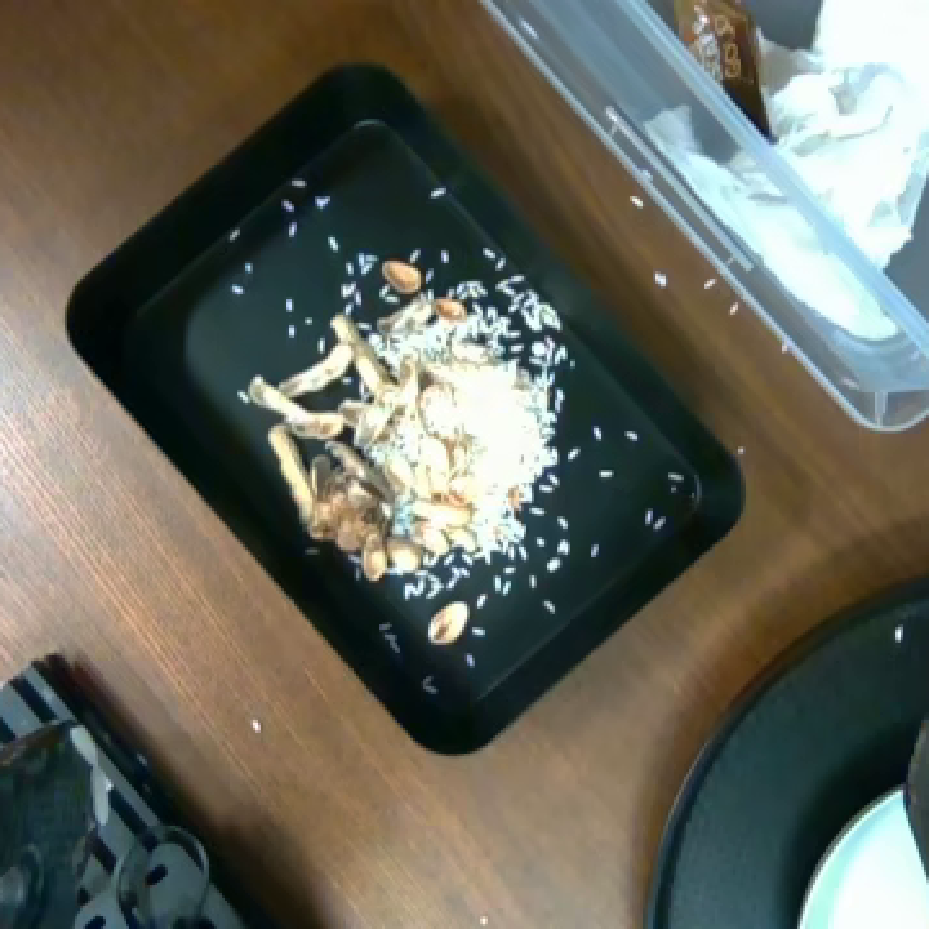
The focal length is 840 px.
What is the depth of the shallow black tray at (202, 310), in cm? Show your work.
True size ~ 27.7 cm
Edge pixels: (207, 175), (605, 636)
Size in the image = sqrt((605 - 207)**2 + (636 - 175)**2) = 609 px
Distance = focal length * true size / size in the image = 840 * 27.7 / 609 = 38.2 cm
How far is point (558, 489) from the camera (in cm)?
40.7
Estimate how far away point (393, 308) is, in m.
0.408
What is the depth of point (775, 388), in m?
0.410
